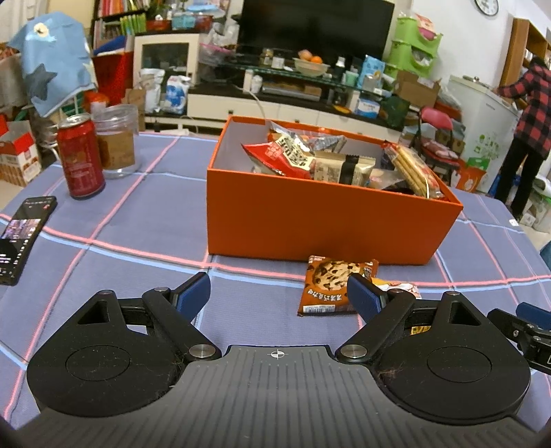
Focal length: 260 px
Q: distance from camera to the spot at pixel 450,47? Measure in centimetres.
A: 151.6 cm
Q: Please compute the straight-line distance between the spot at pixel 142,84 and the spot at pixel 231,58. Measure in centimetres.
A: 61.2 cm
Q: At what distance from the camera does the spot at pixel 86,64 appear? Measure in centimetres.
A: 85.6 cm
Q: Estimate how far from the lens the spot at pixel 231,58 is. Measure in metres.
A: 1.422 m
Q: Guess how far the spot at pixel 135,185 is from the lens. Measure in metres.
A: 0.342 m
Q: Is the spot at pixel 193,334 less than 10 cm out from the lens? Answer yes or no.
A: yes
